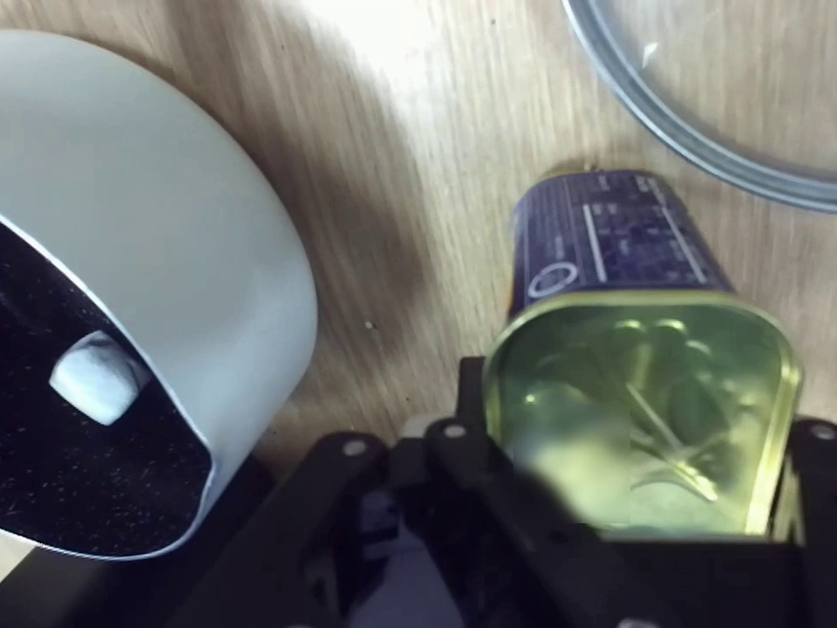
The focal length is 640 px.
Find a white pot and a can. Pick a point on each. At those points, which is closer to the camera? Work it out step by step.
White pot: pixel (114, 190), depth ≈ 16.1 cm
Can: pixel (642, 450), depth ≈ 13.5 cm
Depths: 13.5 < 16.1
Answer: can
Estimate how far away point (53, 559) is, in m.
0.265
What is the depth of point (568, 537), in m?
0.087
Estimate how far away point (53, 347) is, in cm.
28.1
